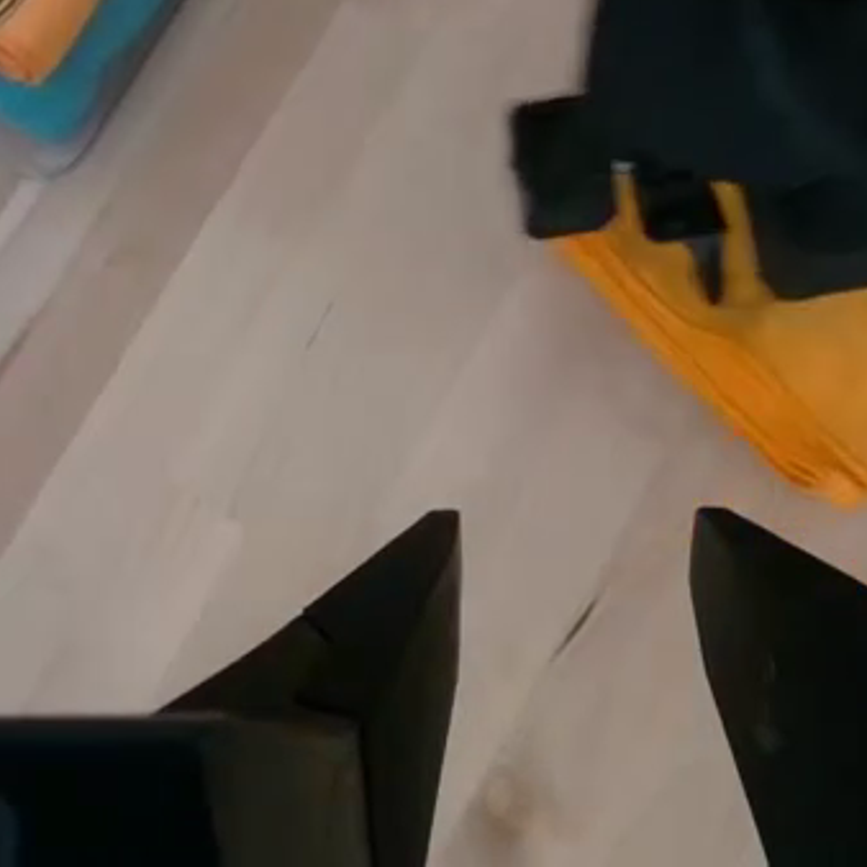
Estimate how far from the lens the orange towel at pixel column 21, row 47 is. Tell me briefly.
Close to 33.5cm.
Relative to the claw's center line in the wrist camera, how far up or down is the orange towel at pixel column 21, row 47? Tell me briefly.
Nudge it 8.2cm up.
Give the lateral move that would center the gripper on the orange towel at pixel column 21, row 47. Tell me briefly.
20.4cm left or so.
